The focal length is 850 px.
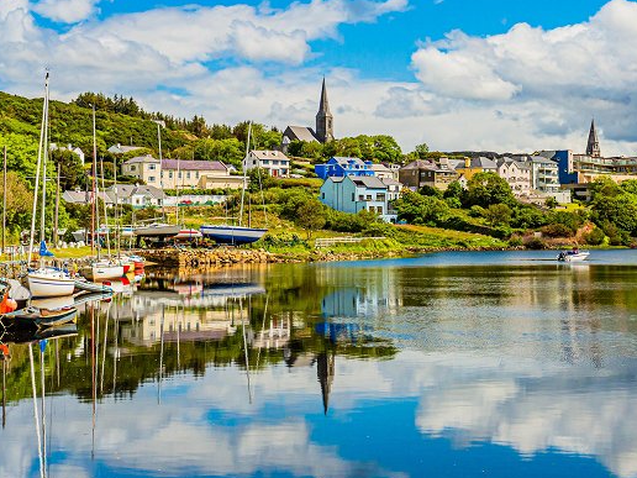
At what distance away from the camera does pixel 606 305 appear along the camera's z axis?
47038mm

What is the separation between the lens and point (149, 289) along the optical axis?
6096cm

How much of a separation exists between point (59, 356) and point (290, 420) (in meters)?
13.0

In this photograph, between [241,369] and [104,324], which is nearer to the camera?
[241,369]

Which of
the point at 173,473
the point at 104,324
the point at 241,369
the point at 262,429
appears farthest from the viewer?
the point at 104,324

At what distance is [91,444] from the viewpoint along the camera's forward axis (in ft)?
61.5

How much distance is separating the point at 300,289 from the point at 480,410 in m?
39.0

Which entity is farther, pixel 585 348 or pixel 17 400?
pixel 585 348

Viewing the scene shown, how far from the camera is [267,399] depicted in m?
22.9

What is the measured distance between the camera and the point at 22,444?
1889 cm

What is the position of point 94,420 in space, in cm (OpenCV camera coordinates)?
(-541, 439, 2084)

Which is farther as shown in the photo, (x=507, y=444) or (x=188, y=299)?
(x=188, y=299)

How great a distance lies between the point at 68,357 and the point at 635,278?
2077 inches

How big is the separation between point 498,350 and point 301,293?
26.7 metres

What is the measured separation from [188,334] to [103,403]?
14.0 metres

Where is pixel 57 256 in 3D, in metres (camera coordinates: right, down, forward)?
(-22.20, 1.48, 73.54)

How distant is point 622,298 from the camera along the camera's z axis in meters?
51.4

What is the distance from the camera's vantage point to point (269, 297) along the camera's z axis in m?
54.0

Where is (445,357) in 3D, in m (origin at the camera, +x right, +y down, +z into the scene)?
(4.45, 4.17, 29.68)

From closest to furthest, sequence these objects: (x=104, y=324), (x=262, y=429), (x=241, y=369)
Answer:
(x=262, y=429)
(x=241, y=369)
(x=104, y=324)

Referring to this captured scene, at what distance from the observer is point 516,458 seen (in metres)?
16.9

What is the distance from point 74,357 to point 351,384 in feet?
35.3

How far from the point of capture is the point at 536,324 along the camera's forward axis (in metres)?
39.1
